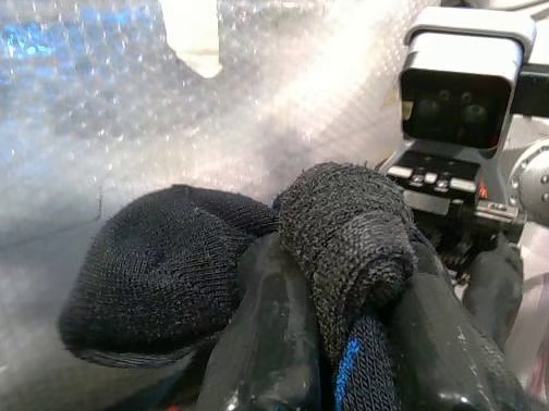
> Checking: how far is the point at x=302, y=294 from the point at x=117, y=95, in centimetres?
approx 18.6 centimetres
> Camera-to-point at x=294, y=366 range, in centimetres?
6.0 centimetres, roughly.
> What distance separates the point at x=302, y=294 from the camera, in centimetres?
7.1 centimetres.
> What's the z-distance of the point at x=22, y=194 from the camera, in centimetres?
It's 21.0 centimetres away.
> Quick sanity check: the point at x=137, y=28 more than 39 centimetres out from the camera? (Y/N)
N.
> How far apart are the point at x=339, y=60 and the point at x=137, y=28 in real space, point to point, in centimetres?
That's roughly 15.5 centimetres.
